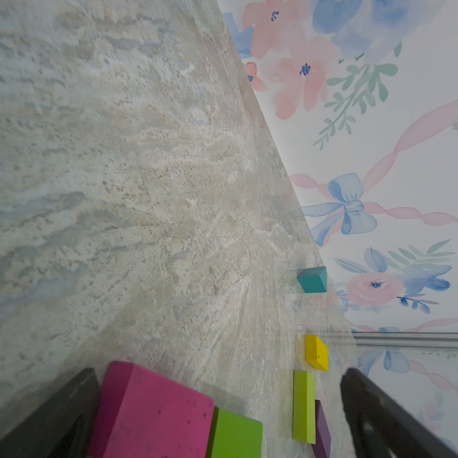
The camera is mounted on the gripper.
Give the two-axis move, ignoring depth, that centers the gripper on the magenta brick at column 153, row 412. Give it in cm.
=> Left by 2.7 cm; down by 1.8 cm.
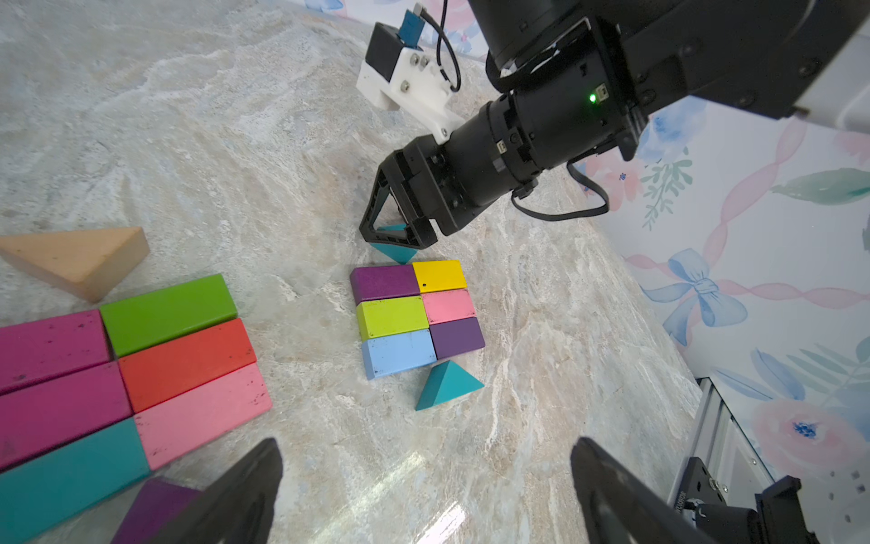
Give the two-axis move, ignoring depth, that centers the gripper on the tan prism at column 75, row 259. Give it in cm.
=> Left by 18.5 cm; up by 2.4 cm.
